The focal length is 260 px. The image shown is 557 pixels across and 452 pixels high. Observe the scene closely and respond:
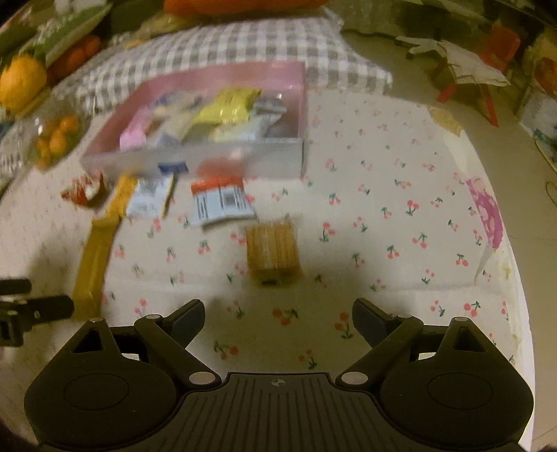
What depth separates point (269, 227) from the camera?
0.190 m

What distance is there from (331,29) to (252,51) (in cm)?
19.8

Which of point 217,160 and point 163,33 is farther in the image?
point 163,33

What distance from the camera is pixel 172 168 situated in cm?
23.4

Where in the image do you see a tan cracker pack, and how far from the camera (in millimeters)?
[273, 253], 178 millimeters

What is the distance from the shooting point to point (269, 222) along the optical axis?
0.711 ft

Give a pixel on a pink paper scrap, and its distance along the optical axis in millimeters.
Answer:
[487, 216], 208 millimeters

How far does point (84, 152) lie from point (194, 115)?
14.5cm

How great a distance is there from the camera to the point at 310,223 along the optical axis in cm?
21.4

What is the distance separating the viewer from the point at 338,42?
32.6 cm

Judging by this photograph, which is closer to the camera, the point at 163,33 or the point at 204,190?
the point at 204,190

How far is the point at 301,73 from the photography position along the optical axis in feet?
1.037

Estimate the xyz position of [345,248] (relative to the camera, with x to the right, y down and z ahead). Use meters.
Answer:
(0.052, 0.007, 0.200)

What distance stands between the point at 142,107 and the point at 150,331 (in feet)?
1.260

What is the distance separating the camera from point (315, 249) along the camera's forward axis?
0.202m

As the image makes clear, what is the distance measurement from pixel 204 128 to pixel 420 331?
0.289m

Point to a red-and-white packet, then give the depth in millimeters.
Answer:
(219, 201), 208 millimeters

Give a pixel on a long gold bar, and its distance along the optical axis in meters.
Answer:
[92,264], 0.194 meters

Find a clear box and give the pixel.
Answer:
(222, 158)

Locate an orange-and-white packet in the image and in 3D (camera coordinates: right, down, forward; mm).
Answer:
(150, 198), at (-124, -40, 226)

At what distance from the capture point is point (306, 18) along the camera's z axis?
0.389m

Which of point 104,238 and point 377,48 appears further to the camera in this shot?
point 377,48

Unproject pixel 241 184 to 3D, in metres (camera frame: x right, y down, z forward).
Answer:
(-0.035, -0.052, 0.239)
